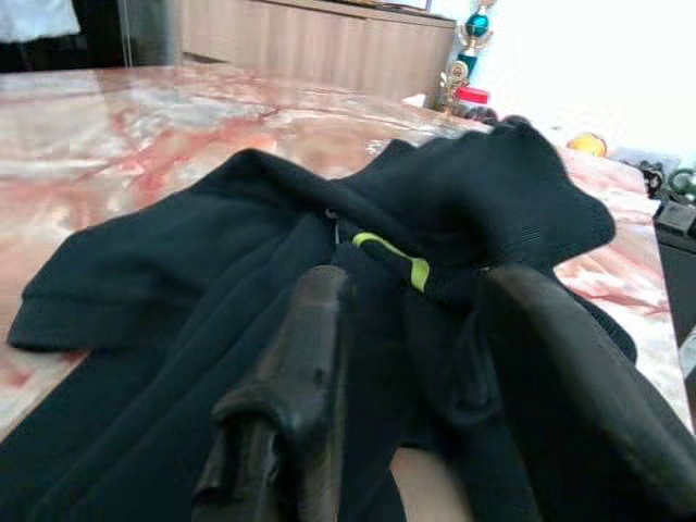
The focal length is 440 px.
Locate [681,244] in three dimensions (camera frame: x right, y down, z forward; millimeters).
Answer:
(720, -33, 936)

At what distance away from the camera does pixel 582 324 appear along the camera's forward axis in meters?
0.069

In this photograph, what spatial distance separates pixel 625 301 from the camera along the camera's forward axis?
300 millimetres

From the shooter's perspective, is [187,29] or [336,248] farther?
[187,29]

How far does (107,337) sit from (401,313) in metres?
0.127

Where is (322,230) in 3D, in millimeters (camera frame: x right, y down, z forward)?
(-14, -16, 243)

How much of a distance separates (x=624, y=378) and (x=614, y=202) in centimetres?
52.1

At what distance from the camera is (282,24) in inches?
38.81

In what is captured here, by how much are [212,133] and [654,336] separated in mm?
441

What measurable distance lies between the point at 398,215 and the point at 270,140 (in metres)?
0.300

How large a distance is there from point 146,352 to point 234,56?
1063 mm

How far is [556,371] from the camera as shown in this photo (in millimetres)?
65

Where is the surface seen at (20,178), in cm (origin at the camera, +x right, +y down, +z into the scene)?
(-24.3, -5.9, 32.0)

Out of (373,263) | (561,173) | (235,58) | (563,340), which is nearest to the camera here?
(563,340)

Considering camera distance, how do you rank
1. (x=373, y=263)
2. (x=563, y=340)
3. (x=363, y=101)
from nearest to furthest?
(x=563, y=340)
(x=373, y=263)
(x=363, y=101)

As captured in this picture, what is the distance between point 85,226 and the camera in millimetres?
274

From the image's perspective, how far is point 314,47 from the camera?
972 millimetres

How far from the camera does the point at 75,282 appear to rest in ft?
0.653

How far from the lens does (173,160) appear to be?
1.290 ft

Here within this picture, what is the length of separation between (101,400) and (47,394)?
23 millimetres

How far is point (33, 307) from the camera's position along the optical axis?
192 mm

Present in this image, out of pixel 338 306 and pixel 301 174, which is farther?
pixel 301 174

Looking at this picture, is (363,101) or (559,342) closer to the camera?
(559,342)
